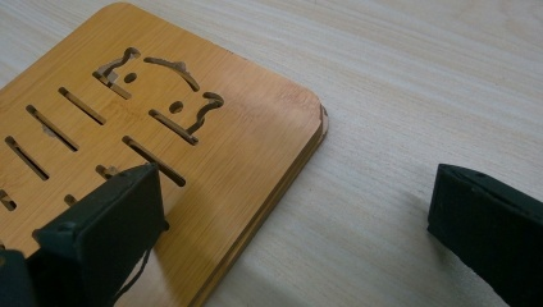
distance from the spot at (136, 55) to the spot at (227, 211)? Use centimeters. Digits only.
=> 9.3
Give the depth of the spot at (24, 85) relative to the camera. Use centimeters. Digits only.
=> 13.2
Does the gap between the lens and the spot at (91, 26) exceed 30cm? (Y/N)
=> N.
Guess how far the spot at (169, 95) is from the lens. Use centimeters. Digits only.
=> 12.0
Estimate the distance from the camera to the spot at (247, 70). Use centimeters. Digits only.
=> 11.9
